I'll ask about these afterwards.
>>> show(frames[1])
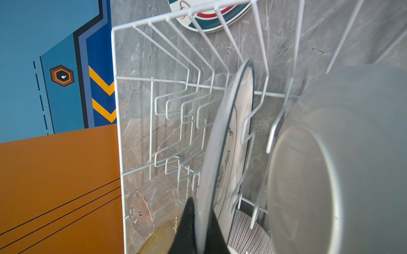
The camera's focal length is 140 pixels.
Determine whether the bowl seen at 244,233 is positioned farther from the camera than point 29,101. no
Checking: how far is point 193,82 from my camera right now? 26.0 cm
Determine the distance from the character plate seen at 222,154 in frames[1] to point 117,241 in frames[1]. 76.7 cm
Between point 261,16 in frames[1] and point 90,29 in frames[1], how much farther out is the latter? 19.3 cm
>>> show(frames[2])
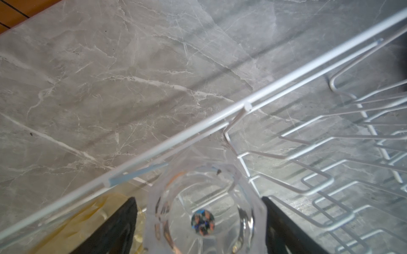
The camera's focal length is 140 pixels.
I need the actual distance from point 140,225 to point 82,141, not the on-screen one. 13.0 cm
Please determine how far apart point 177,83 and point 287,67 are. 14.7 cm
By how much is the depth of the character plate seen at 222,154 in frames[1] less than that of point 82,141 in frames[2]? 12.9 cm
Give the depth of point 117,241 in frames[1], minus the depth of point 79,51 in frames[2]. 38.8 cm
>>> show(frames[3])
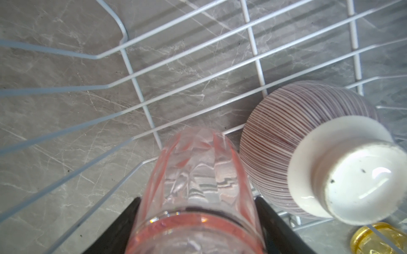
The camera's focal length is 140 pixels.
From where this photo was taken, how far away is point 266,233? 8.0 cm
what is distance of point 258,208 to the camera 8.7 cm
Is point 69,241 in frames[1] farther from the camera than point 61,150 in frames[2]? yes
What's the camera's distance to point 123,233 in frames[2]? 7.5 cm
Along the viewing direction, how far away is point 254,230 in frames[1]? 19.5 cm
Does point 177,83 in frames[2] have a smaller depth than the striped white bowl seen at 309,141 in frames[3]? no
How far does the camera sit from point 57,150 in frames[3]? 17.0 cm
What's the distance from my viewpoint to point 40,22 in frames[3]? 14.3 cm
